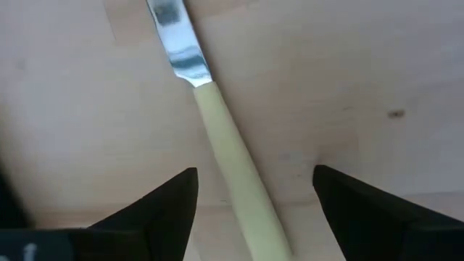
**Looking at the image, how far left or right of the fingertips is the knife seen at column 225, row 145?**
Close to 1.4 cm to the left.

